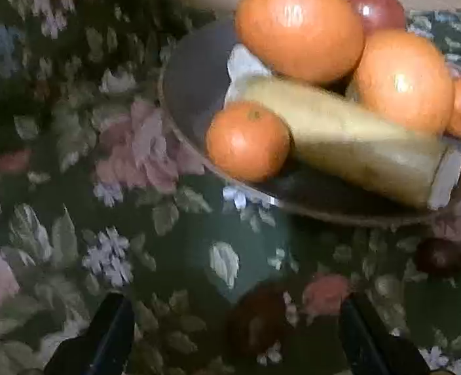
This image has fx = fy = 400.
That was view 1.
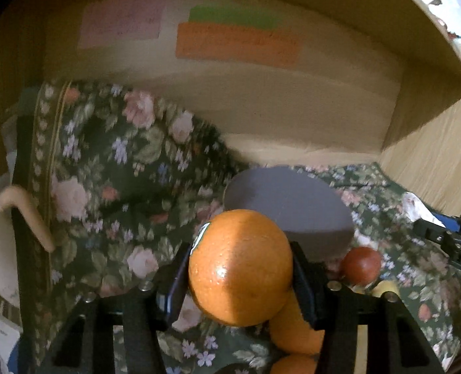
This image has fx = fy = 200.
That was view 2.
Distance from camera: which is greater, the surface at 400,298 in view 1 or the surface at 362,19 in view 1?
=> The surface at 362,19 in view 1.
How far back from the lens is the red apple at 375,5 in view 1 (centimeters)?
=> 20.1cm.
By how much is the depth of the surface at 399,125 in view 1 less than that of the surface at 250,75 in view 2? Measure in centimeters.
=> 13.8cm.
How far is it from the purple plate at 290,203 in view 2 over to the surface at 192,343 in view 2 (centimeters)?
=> 23.2cm.
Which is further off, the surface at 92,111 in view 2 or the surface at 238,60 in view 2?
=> The surface at 238,60 in view 2.
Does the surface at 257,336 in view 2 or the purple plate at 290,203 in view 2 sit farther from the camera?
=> The purple plate at 290,203 in view 2.
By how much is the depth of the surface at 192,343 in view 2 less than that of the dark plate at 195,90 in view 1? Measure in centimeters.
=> 8.6cm.
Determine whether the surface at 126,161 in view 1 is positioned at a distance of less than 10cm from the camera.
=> No.
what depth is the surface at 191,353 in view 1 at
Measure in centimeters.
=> 12.7cm.
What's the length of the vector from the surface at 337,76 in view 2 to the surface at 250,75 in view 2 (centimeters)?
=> 17.4cm.
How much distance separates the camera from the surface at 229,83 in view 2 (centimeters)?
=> 29.4cm.
